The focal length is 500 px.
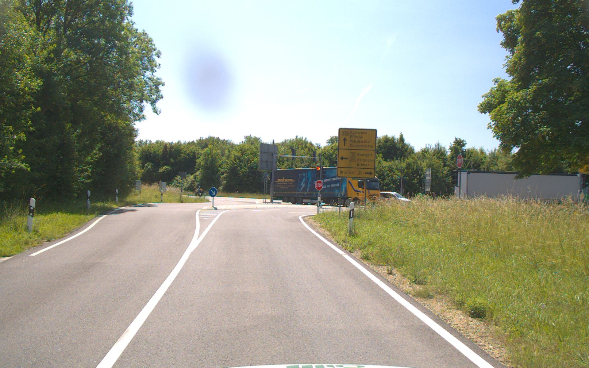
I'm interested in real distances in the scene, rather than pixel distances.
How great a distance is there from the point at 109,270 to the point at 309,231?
8.43m

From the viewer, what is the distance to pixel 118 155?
1554 inches

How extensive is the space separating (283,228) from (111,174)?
25186mm

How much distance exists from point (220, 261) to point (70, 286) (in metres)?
2.93

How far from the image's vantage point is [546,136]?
61.5 feet

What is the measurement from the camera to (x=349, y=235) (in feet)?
48.0

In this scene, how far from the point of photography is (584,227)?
986 cm

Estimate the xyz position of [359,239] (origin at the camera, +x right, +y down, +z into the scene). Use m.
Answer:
(1.59, 1.48, 13.19)

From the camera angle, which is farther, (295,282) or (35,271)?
(35,271)

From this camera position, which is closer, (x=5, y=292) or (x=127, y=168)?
(x=5, y=292)

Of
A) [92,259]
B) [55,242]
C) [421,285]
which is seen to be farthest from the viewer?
[55,242]

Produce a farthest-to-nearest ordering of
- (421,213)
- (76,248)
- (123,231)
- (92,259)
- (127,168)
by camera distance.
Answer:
(127,168) → (421,213) → (123,231) → (76,248) → (92,259)

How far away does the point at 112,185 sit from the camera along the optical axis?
128 feet

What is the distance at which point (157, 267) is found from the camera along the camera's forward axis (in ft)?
28.4

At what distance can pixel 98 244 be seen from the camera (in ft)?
39.1

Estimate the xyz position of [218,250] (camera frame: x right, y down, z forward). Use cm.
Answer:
(-180, 147, 1100)

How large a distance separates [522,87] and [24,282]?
21762 mm

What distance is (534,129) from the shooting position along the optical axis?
62.5 feet

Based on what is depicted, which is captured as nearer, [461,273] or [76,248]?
[461,273]

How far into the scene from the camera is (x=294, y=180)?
5958 centimetres

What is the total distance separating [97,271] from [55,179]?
72.4ft

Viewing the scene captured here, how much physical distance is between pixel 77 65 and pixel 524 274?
985 inches

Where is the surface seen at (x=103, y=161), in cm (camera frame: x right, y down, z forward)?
(-1469, -141, 3722)
